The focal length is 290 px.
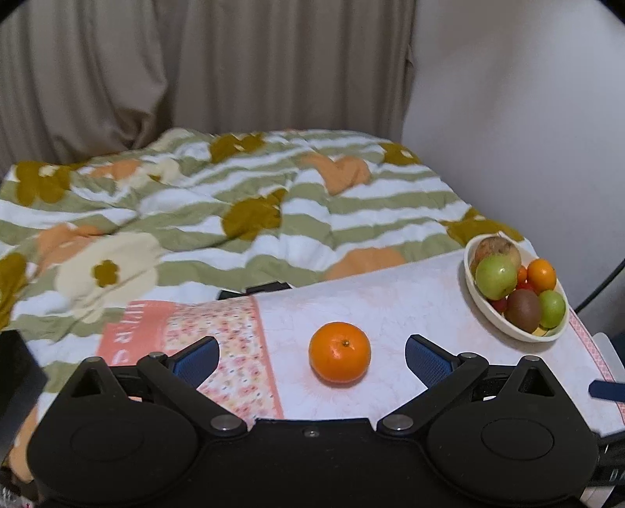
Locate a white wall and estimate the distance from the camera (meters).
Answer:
[527, 117], 0.650 meters

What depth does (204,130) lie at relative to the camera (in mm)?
1142

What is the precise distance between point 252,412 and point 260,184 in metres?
0.69

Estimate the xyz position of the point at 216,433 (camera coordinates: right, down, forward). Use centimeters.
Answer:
(-2.2, 3.7, 5.8)

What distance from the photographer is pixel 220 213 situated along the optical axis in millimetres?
703

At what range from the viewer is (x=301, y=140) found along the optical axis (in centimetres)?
107.1

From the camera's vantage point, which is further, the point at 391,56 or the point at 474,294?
the point at 391,56

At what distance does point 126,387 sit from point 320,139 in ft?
3.87

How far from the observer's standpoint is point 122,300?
0.51 meters

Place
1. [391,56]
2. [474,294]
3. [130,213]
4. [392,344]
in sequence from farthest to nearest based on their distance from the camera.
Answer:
[391,56], [130,213], [474,294], [392,344]

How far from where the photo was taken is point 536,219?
74.0cm

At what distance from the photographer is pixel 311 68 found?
1.07 metres

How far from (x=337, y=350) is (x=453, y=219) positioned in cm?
69.9

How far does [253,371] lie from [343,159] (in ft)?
2.72

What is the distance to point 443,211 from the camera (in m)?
0.82

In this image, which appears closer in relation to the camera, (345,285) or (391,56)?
(345,285)

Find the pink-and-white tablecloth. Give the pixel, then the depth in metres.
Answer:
[391, 305], 0.337 metres

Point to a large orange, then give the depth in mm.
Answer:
[339,353], 246 mm

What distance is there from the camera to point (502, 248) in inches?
13.13

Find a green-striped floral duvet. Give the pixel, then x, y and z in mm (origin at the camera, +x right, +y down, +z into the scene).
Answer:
(234, 207), at (-199, -167, 721)

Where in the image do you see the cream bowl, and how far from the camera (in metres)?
(484,305), 0.309 metres

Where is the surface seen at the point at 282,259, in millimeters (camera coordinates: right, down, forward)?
(-60, -26, 573)
